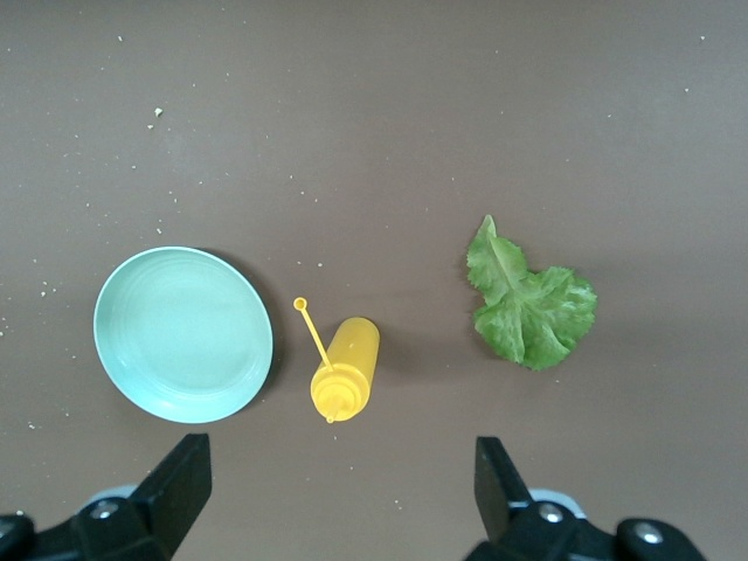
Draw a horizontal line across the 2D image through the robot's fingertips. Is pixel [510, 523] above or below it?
below
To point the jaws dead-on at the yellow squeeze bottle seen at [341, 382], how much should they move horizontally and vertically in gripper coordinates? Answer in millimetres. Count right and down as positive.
-14, 38
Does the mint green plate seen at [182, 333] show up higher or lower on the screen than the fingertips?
higher
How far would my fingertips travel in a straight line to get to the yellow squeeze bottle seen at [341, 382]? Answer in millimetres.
184
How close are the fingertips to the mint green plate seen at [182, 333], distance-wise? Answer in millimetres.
396
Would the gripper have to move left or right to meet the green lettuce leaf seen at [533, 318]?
right
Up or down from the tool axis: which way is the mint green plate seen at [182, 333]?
down
